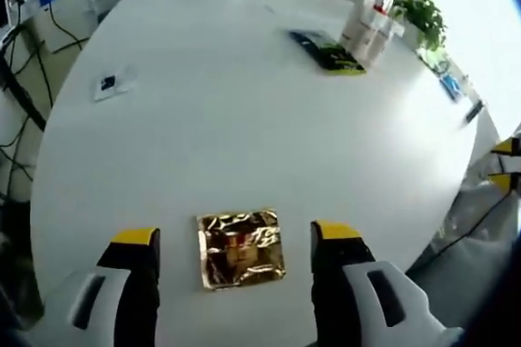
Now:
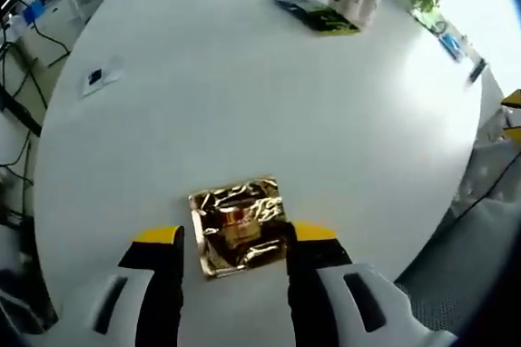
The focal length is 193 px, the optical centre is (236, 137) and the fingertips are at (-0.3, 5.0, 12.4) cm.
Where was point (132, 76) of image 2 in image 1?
[144, 88]
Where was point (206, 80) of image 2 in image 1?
[215, 107]
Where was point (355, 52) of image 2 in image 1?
[358, 92]
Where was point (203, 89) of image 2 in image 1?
[212, 116]
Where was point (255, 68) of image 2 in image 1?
[263, 102]
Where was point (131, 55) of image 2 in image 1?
[144, 65]
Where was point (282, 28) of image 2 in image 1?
[293, 61]
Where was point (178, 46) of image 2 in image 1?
[190, 67]
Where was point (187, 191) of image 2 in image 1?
[194, 212]
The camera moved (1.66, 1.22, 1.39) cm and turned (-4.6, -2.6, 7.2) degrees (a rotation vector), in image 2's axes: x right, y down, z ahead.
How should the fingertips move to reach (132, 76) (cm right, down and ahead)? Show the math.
In image 1: (144, 88)
Lens distortion: too large to triangulate
Depth by eye ≈ 19.5 cm
Right of the camera ≈ -12.2 cm
Down from the camera ≈ -7.1 cm
Offset = (right, down, depth) − fingertips = (-12.2, -7.1, 19.5) − (-0.3, 5.0, 12.4) = (-11.9, -12.1, 7.1) cm
Would closing now pinch that exact spot? no
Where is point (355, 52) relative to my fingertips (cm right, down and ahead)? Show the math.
In image 1: (358, 92)
Lens distortion: too large to triangulate
Depth by eye ≈ 22.0 cm
Right of the camera ≈ 17.1 cm
Down from the camera ≈ -12.3 cm
Offset = (right, down, depth) − fingertips = (17.1, -12.3, 22.0) − (-0.3, 5.0, 12.4) = (17.4, -17.3, 9.6) cm
Would closing now pinch that exact spot? no
